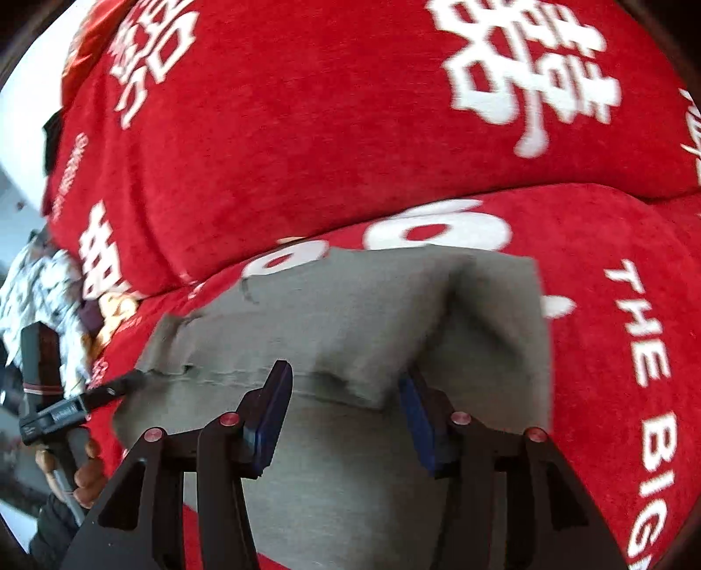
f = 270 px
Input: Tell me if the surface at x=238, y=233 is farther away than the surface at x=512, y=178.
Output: Yes.
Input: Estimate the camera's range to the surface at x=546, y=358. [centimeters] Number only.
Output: 11.6
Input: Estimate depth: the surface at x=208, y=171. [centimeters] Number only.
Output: 26.0
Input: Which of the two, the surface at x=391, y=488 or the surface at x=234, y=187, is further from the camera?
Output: surface at x=234, y=187
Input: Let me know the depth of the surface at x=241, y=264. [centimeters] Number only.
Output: 38.9
